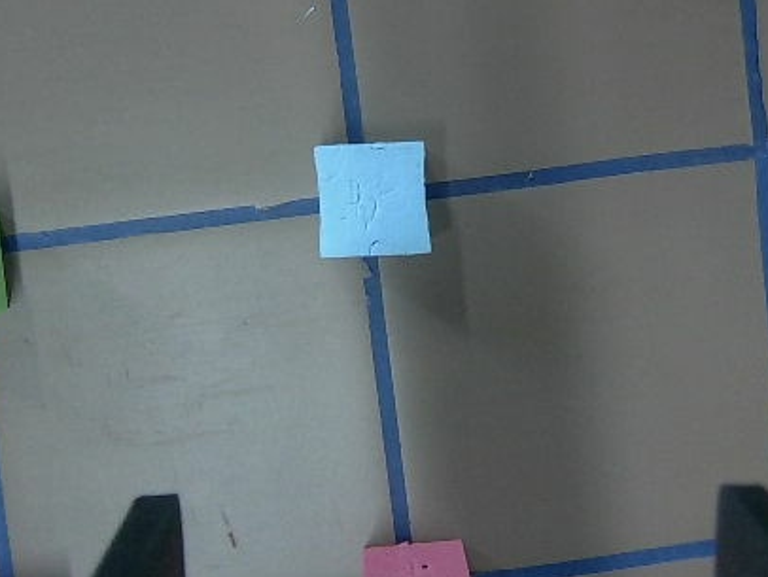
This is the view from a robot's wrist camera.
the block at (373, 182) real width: 55 mm.
